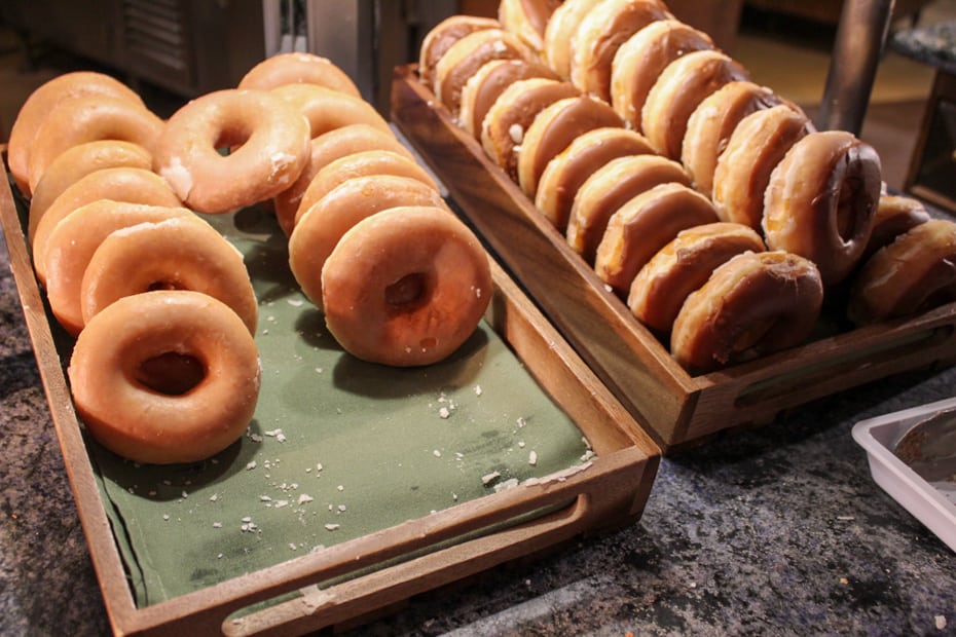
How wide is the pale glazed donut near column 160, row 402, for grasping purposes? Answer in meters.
Approximately 0.093 m

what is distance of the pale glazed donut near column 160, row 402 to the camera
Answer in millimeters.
Approximately 655 mm

